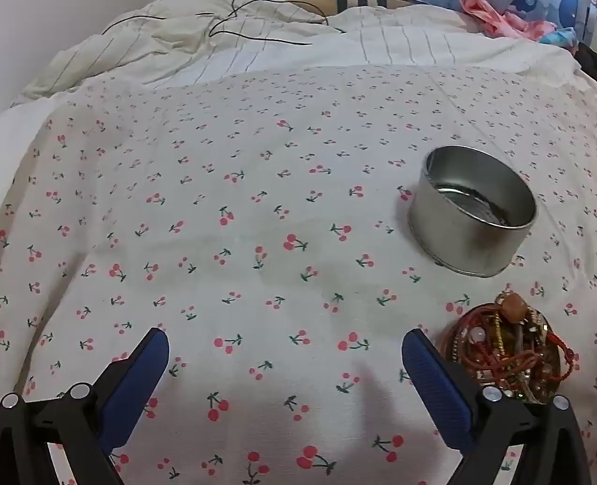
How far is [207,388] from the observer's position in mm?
146

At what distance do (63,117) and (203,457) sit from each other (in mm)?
375

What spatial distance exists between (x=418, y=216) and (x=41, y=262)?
1.006 feet

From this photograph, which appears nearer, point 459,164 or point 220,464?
point 220,464

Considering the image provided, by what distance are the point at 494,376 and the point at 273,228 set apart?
0.182 meters

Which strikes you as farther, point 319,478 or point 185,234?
point 185,234

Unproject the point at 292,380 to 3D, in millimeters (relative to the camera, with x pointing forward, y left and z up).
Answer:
(145, 3, -75)

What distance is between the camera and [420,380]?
0.092 metres

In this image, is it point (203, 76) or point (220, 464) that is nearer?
point (220, 464)

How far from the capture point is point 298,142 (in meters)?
0.288

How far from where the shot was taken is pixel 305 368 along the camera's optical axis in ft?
0.499

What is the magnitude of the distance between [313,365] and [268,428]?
0.046 m

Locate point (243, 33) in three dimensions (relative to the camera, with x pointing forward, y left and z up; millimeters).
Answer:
(602, 135, 549)

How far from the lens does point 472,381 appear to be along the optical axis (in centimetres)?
7.1

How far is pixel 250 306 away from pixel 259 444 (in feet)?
0.303

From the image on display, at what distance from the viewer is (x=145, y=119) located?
0.391m

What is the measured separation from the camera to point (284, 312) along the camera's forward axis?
0.182m

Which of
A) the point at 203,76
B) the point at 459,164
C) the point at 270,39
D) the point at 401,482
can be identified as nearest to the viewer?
the point at 401,482

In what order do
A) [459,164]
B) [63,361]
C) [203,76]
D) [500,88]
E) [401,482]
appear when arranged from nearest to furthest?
[401,482], [63,361], [459,164], [500,88], [203,76]

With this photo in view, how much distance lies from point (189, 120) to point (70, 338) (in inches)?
11.55

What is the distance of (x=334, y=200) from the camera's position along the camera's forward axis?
0.230m

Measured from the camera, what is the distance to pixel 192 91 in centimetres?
44.1

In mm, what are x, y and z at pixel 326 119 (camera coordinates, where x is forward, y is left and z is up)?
(322, -34, 146)
